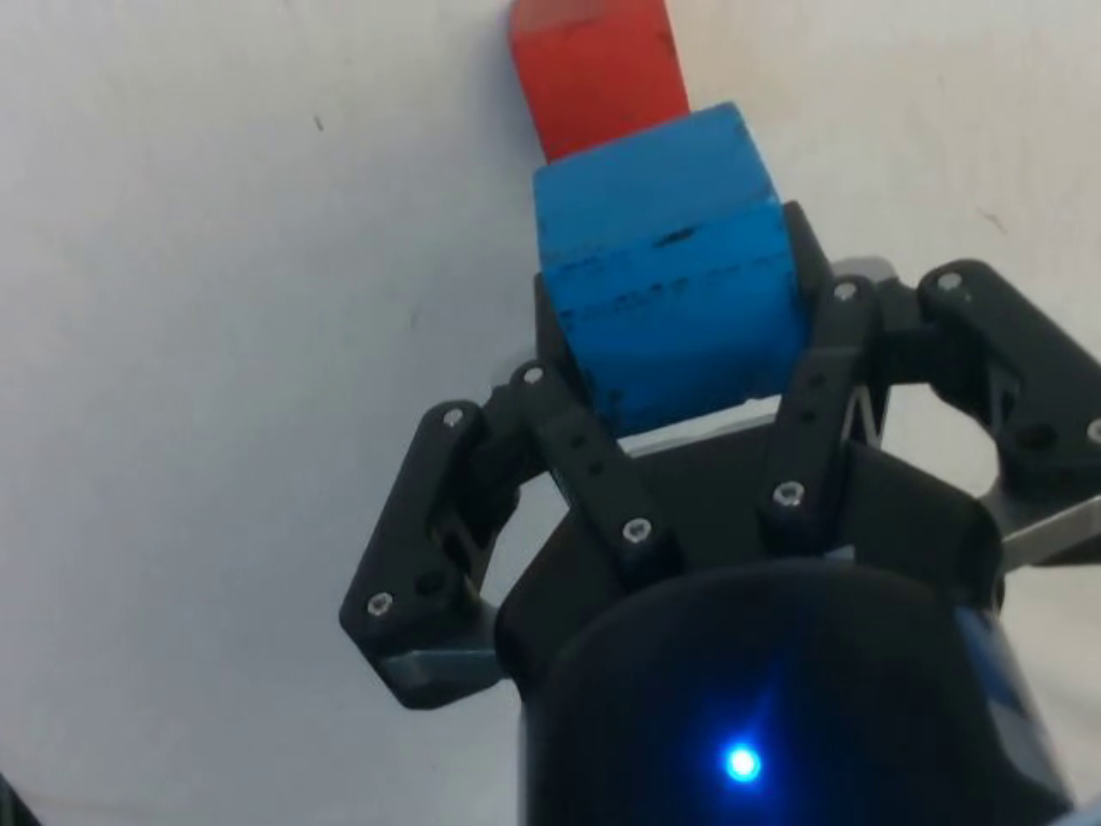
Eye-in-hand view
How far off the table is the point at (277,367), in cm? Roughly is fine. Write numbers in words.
Zero centimetres.

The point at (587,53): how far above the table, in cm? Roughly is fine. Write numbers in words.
Five centimetres.

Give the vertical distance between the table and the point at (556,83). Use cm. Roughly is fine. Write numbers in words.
Five centimetres.

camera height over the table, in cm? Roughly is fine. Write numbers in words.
Thirty-seven centimetres.

